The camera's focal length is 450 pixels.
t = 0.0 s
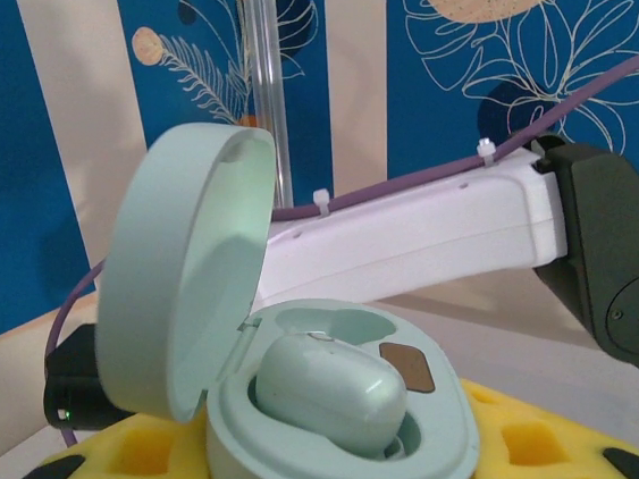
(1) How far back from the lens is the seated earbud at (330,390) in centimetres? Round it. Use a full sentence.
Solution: In this image, the depth of the seated earbud at (330,390) is roughly 6 cm.
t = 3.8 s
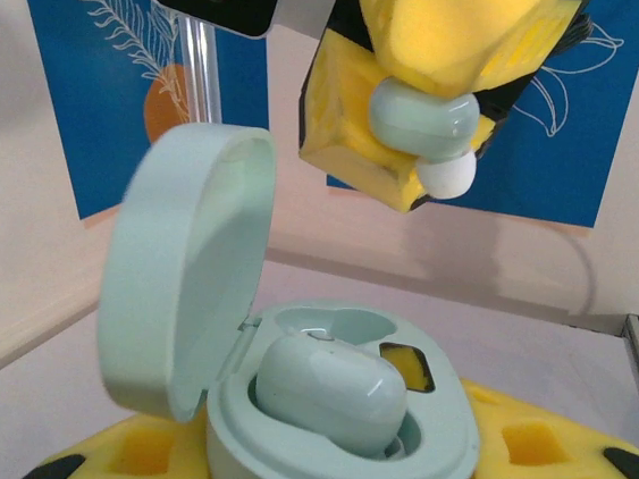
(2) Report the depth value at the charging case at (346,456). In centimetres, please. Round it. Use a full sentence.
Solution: In this image, the depth of the charging case at (346,456) is roughly 5 cm.
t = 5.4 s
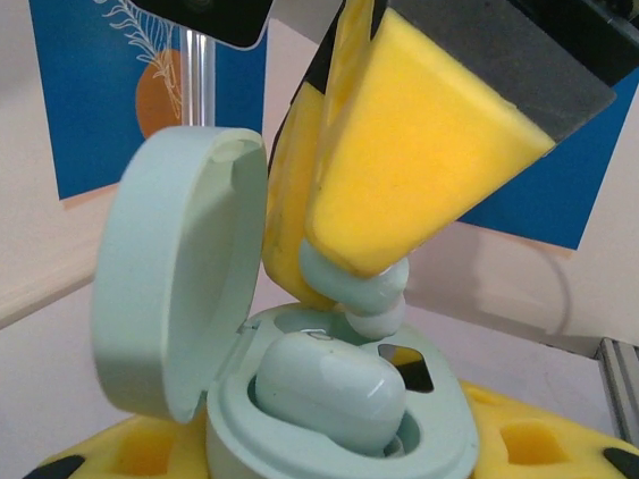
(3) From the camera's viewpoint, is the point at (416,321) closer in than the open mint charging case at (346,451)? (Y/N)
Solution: N
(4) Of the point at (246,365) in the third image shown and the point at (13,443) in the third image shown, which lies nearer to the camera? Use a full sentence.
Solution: When the point at (246,365) in the third image shown and the point at (13,443) in the third image shown are compared by distance to the camera, the closer is the point at (246,365) in the third image shown.
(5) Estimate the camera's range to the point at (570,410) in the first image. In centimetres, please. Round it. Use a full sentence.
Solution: Looking through the camera, the point at (570,410) in the first image is about 52 cm away.
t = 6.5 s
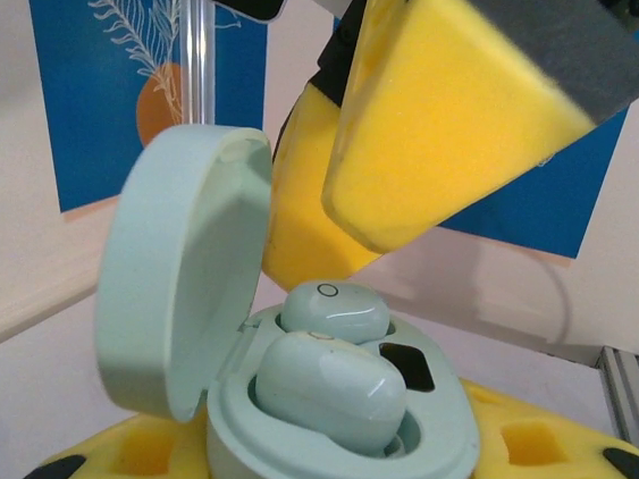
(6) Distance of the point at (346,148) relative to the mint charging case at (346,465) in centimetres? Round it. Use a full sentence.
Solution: From the mint charging case at (346,465) to the point at (346,148) it is 5 cm.
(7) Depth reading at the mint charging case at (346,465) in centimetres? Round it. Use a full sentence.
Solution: The mint charging case at (346,465) has a depth from the camera of 6 cm.
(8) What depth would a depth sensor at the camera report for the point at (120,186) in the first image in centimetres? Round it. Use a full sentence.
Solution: Measured from the camera, the point at (120,186) in the first image is 62 cm away.
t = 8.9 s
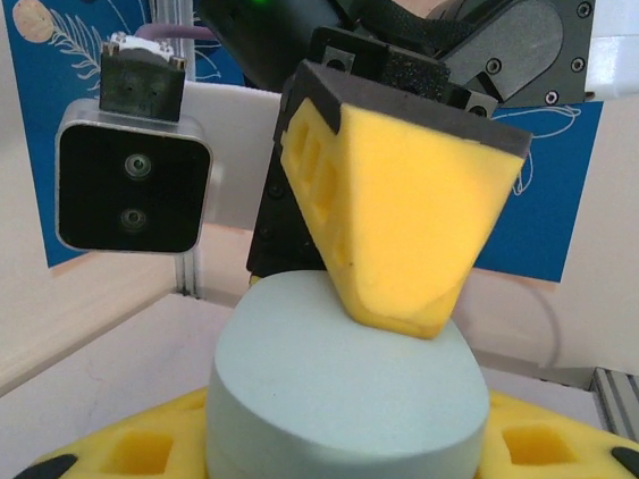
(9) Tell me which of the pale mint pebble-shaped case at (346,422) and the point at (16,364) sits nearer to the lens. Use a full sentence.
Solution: Measured from the camera, the closer of the pale mint pebble-shaped case at (346,422) and the point at (16,364) is the pale mint pebble-shaped case at (346,422).
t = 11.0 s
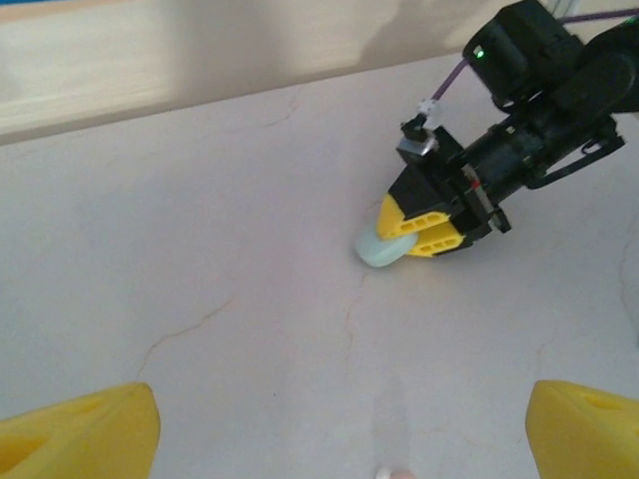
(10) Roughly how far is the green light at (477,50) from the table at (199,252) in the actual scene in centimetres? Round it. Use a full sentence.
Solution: Measured in 3D, the distance from the green light at (477,50) to the table at (199,252) is 30 cm.
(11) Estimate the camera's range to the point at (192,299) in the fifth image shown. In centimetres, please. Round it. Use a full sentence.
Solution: From the lens, the point at (192,299) in the fifth image shown is about 82 cm away.
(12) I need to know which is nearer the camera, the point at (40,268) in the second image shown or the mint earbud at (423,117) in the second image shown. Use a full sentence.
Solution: From the camera's viewpoint, the closer of the point at (40,268) in the second image shown and the mint earbud at (423,117) in the second image shown is the mint earbud at (423,117) in the second image shown.
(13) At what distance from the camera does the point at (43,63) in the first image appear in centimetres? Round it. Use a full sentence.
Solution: The distance from the camera to the point at (43,63) in the first image comes out to 52 cm.
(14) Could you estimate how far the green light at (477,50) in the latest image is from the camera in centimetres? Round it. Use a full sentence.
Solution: The green light at (477,50) in the latest image is at a depth of 37 cm.
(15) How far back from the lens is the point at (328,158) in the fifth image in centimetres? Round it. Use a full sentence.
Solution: The distance from the camera to the point at (328,158) in the fifth image comes out to 8 cm.
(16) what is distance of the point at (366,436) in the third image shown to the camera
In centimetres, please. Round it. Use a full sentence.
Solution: Along the camera's viewing axis, the point at (366,436) in the third image shown is 7 cm out.
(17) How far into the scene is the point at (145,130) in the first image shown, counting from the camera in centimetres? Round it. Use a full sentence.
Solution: The depth of the point at (145,130) in the first image shown is 65 cm.
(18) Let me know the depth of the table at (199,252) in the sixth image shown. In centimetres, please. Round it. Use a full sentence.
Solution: Judging by eye, the table at (199,252) in the sixth image shown is 42 cm from the camera.
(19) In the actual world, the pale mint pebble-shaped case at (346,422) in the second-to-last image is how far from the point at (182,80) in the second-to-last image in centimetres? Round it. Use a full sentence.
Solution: The straight-line distance between the pale mint pebble-shaped case at (346,422) in the second-to-last image and the point at (182,80) in the second-to-last image is 12 cm.
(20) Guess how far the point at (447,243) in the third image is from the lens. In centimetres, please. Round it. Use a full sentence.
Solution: Looking through the camera, the point at (447,243) in the third image is about 71 cm away.
